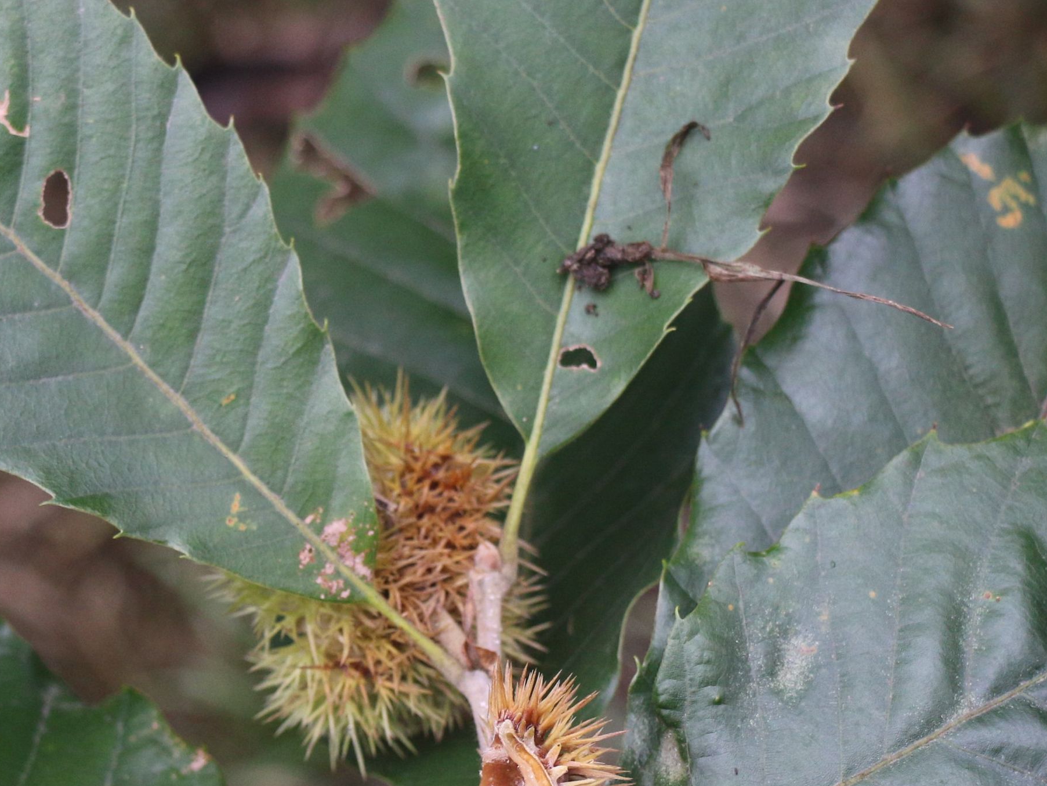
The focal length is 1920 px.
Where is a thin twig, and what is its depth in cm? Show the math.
Location: (782, 274)
Edge pixels: (654, 251), (949, 327)
Apparent size = √((949 − 654)² + (327 − 251)²) = 305 px
True size ≈ 3.3 cm
Depth = focal length × true size / apparent size = 1920 × 3.3 / 305 = 20.8 cm
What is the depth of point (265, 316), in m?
0.20
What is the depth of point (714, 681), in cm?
19.5
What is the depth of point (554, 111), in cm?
21.2
